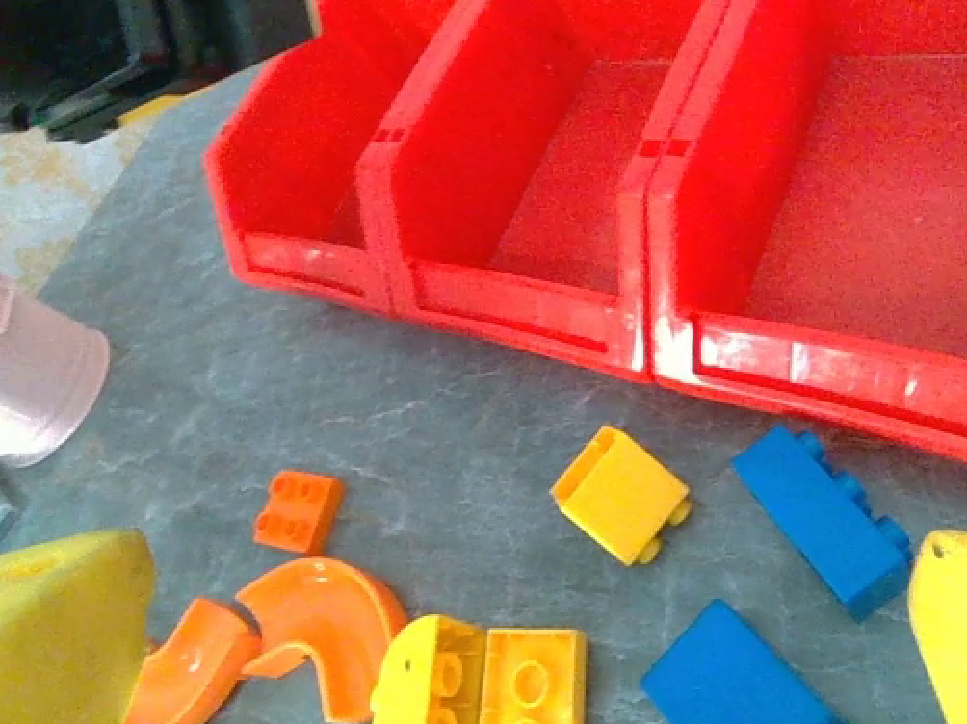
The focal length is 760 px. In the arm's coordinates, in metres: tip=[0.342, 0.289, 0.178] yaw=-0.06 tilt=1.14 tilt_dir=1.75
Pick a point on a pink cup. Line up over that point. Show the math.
Pink cup: pixel (4, 372)
Going straight down, the gripper lands at: (772, 698)
Error right in the image ≈ -0.368 m
Error up in the image ≈ 0.171 m
Image right, in the arm's axes = (cos(yaw), sin(yaw)) = (cos(-0.06), sin(-0.06)) = (0.998, -0.060)
Image up, in the arm's axes = (-sin(yaw), cos(yaw)) = (0.060, 0.998)
Move = error right * image right + error up * image up = -0.368 * (0.998, -0.060) + 0.171 * (0.060, 0.998) = (-0.357, 0.193) m
New position = tip + move = (0.342, 0.289) + (-0.357, 0.193) = (-0.015, 0.482) m
Length of the move = sqrt((-0.357)^2 + 0.193^2) = 0.406 m
Lined up to begin with (within 0.02 m)? 0.406 >= 0.02, so no
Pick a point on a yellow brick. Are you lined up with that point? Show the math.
Yellow brick: pixel (615, 491)
Going straight down, the gripper lands at: (772, 698)
Error right in the image ≈ -0.039 m
Error up in the image ≈ 0.062 m
Image right, in the arm's axes = (cos(yaw), sin(yaw)) = (cos(-0.06), sin(-0.06)) = (0.998, -0.060)
Image up, in the arm's axes = (-sin(yaw), cos(yaw)) = (0.060, 0.998)
Move = error right * image right + error up * image up = -0.039 * (0.998, -0.060) + 0.062 * (0.060, 0.998) = (-0.035, 0.064) m
New position = tip + move = (0.342, 0.289) + (-0.035, 0.064) = (0.307, 0.353) m
Length of the move = sqrt((-0.035)^2 + 0.064^2) = 0.073 m
Lined up (within 0.02 m)? 0.073 >= 0.02, so no
